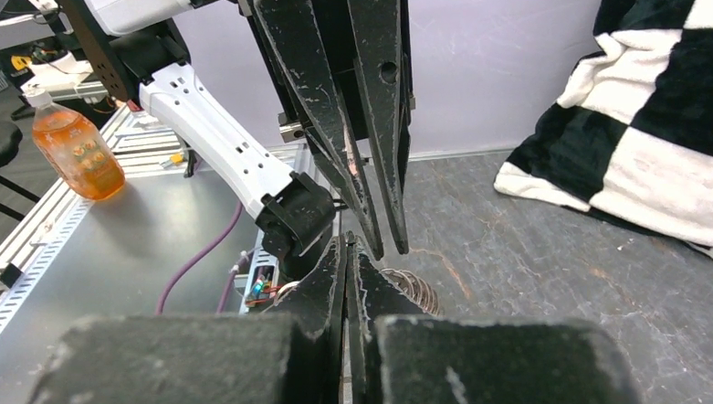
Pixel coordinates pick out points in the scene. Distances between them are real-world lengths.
Find the distance between the point at <449, 175> and the point at <320, 77>.
Answer: 54.0 centimetres
Work out how far the point at <121, 232> is from the camera's viewpoint.
Answer: 65.4 centimetres
I want to know how far the point at <388, 5> is from the camera.
Answer: 15.4 centimetres
how far away is the point at <388, 5> from the point at <84, 381>
Answer: 15.7 centimetres
Estimate the distance between the camera and the point at <84, 381>.
Answer: 3.0 centimetres
Checking: how far is the point at <68, 324> from my camera right now?
Answer: 52.8 centimetres
what depth is the point at <152, 272> at
Answer: 58.1 centimetres
Which lies at the greater depth: the point at <449, 175> or the point at <320, 77>?
Answer: the point at <449, 175>
